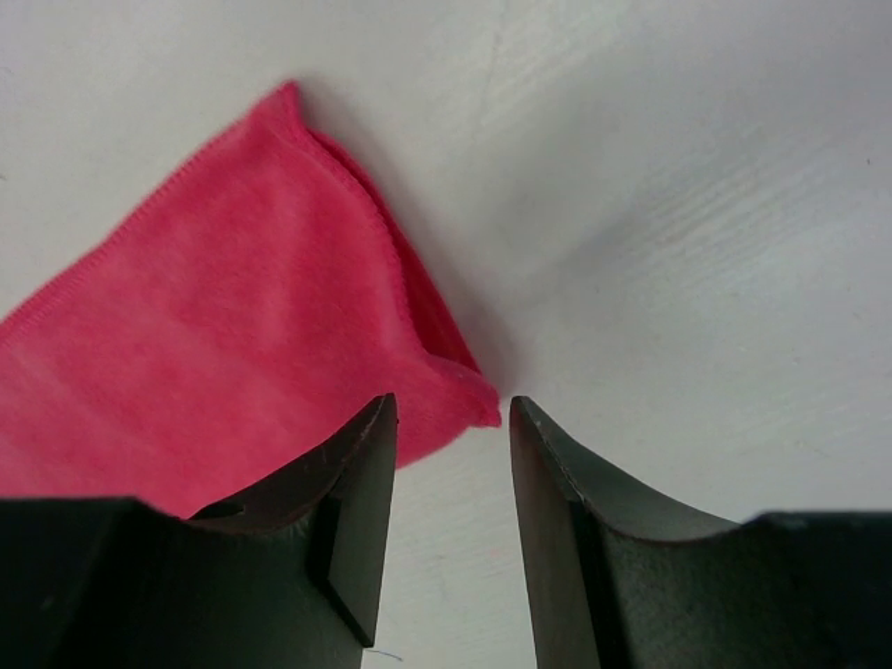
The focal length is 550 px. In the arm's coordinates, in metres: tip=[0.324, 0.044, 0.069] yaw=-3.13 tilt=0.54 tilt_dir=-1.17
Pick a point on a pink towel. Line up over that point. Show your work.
Pink towel: at (261, 298)
Where the gripper would land: (489, 333)
Gap right in the image ≈ -0.085 m
Gap up in the image ≈ 0.011 m
Image right, in the arm's axes = (cos(yaw), sin(yaw)) = (cos(-3.13), sin(-3.13)) = (-1.000, -0.012)
Image up, in the arm's axes = (-sin(yaw), cos(yaw)) = (0.012, -1.000)
Move = gap right × image right + gap up × image up = -0.085 × (-1.000, -0.012) + 0.011 × (0.012, -1.000) = (0.085, -0.010) m
New position = tip + move = (0.324, 0.044) + (0.085, -0.010) = (0.409, 0.034) m
Length of the move = √(0.085² + (-0.010)²) = 0.086 m
Already lined up (within 0.02 m)? 0.086 ≥ 0.02, so no
